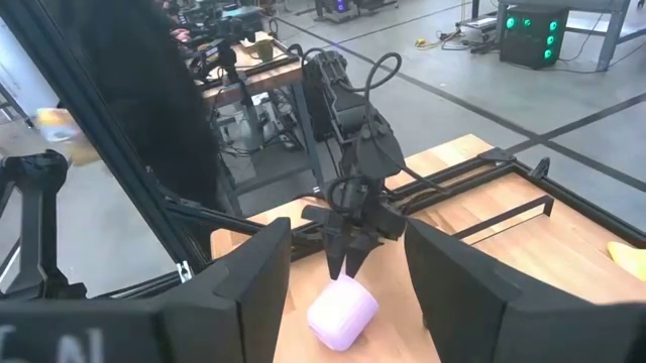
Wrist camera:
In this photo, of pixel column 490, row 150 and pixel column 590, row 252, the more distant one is pixel column 490, row 150.
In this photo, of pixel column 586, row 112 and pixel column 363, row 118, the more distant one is pixel column 586, row 112.
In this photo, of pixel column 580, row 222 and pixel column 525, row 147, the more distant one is pixel column 525, row 147.
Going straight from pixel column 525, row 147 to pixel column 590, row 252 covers 71 in.
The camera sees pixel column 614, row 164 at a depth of 71 in.
